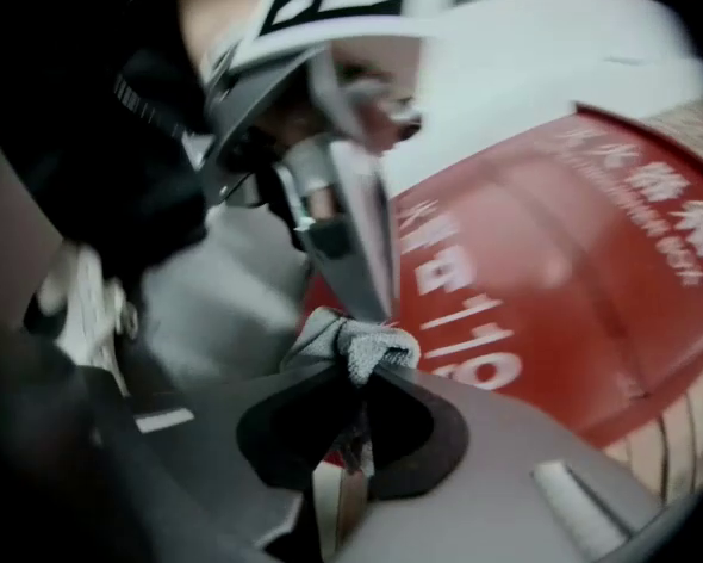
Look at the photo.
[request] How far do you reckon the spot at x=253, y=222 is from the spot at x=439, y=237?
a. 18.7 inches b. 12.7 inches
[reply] b. 12.7 inches
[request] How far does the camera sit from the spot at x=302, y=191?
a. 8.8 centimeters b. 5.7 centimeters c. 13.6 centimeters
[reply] a. 8.8 centimeters
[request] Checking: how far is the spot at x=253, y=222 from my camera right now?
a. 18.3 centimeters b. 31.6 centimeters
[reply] b. 31.6 centimeters
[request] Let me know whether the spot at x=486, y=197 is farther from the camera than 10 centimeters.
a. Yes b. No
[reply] a. Yes
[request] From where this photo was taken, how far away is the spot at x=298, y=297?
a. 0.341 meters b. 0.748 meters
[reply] a. 0.341 meters
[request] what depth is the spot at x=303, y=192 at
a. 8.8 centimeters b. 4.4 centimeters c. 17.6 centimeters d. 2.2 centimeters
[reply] a. 8.8 centimeters
